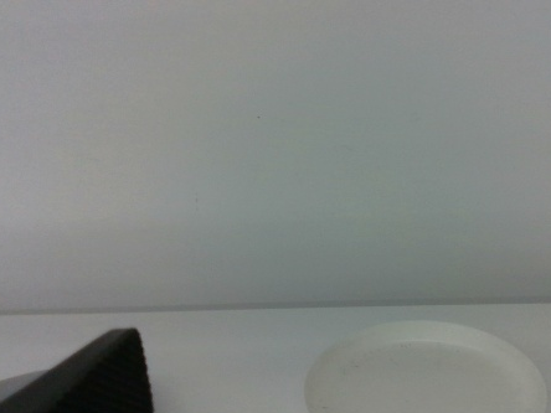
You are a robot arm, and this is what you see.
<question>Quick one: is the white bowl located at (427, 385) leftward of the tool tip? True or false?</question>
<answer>False</answer>
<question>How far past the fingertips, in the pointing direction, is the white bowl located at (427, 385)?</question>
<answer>Around 30.3cm</answer>
